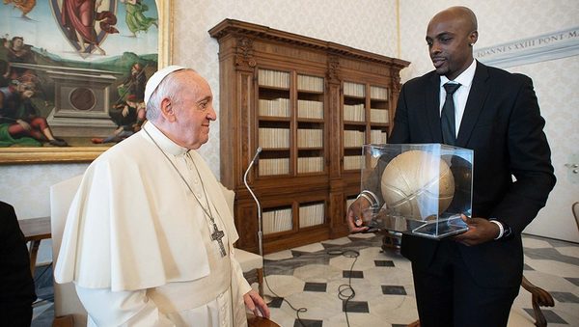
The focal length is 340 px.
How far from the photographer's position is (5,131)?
307 cm

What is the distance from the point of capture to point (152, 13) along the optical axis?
3.82 metres

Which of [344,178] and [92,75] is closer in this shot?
[92,75]

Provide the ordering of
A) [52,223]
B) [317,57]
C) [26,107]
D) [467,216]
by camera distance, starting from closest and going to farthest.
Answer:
[467,216] < [52,223] < [26,107] < [317,57]

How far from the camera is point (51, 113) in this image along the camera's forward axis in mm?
3277

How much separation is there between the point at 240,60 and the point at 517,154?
3.48 meters

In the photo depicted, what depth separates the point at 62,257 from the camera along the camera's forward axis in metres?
1.19

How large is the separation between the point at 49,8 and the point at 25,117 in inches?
41.5

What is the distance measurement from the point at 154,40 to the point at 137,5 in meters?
0.38

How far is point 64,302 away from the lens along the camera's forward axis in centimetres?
160

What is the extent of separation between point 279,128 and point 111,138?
2.04m

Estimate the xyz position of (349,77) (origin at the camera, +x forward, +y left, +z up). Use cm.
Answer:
(532, -93, 133)

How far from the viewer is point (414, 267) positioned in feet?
4.64

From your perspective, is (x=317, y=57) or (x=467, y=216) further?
(x=317, y=57)

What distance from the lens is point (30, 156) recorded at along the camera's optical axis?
3205mm

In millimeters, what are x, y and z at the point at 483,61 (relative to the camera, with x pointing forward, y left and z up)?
(5637, -3181, 1673)

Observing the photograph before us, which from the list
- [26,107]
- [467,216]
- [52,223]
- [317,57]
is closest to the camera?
[467,216]

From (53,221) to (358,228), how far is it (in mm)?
1511

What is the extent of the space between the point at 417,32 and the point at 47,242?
6.62 m

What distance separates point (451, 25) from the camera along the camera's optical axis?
1.20 m

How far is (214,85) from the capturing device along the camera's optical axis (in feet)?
14.4

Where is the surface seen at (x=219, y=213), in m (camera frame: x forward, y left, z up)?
(1.57, 0.32, -0.23)

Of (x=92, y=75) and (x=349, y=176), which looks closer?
(x=92, y=75)
